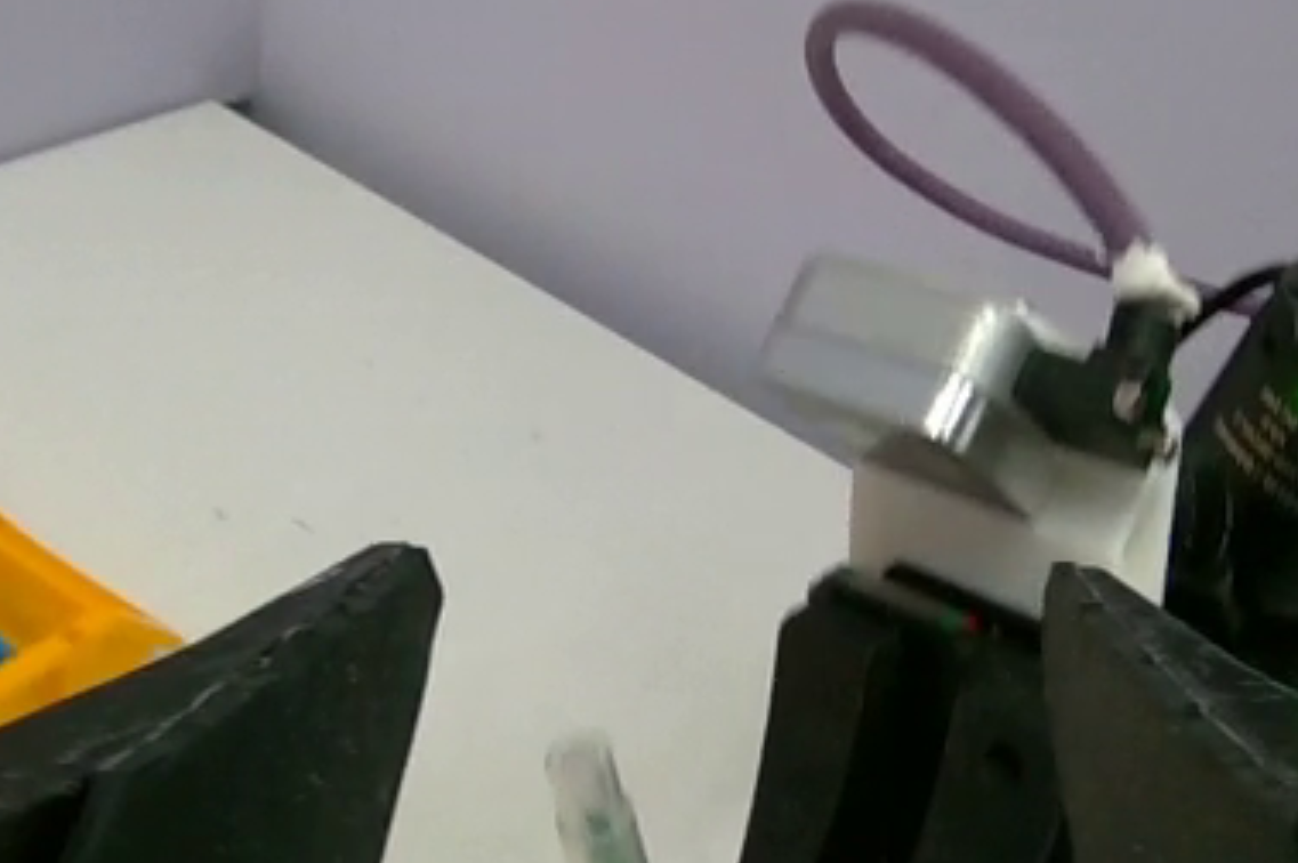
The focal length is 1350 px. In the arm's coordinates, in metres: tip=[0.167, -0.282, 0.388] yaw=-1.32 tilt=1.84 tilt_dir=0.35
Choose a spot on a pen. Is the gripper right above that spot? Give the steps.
Pen: pixel (597, 827)
Spot straight below the gripper: (642, 804)
Offset right in the picture ≈ -0.006 m
Offset up in the picture ≈ -0.006 m
Picture right, in the arm's axes = (cos(yaw), sin(yaw)) = (cos(-1.32), sin(-1.32)) = (0.248, -0.969)
Picture up, in the arm's axes = (-sin(yaw), cos(yaw)) = (0.969, 0.248)
Move = offset right × picture right + offset up × picture up = -0.006 × (0.248, -0.969) + (-0.006) × (0.969, 0.248) = (-0.007, 0.004) m
New position = tip + move = (0.167, -0.282) + (-0.007, 0.004) = (0.160, -0.278) m
Distance to move = √((-0.007)² + 0.004²) = 0.008 m
Lined up (within 0.02 m)? 0.008 < 0.02, so yes
